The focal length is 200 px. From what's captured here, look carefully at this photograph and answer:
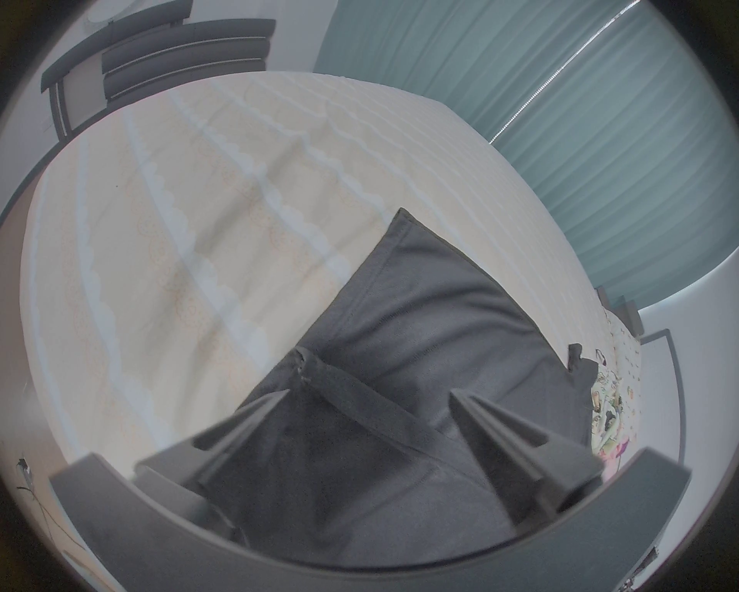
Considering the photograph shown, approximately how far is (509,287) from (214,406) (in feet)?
1.073

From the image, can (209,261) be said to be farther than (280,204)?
No

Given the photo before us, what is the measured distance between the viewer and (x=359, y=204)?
17.8 centimetres

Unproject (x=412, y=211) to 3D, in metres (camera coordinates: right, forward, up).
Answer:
(0.049, 0.206, 0.092)

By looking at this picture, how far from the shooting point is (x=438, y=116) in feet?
1.788

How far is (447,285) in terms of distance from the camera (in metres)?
0.169

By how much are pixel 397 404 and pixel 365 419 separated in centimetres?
2.2

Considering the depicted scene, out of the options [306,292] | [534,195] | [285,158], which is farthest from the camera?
[534,195]

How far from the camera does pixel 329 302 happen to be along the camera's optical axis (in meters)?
0.133

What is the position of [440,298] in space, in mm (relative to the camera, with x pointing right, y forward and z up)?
(62, 165, -2)

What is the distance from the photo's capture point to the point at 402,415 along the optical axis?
0.111 metres

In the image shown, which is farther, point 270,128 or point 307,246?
point 270,128

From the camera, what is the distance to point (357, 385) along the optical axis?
11.0 cm

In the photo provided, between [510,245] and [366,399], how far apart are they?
34.5cm

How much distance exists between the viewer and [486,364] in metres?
0.163

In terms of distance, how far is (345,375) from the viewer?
0.110 meters

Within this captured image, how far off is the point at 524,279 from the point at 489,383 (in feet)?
0.714

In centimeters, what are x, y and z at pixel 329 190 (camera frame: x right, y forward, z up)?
(-3.5, 17.0, 9.7)

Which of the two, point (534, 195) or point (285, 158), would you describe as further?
point (534, 195)

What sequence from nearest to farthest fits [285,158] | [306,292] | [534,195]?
[306,292] → [285,158] → [534,195]

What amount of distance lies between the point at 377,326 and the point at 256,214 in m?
0.121

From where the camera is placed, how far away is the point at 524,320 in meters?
0.217

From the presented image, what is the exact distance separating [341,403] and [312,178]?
18.6cm
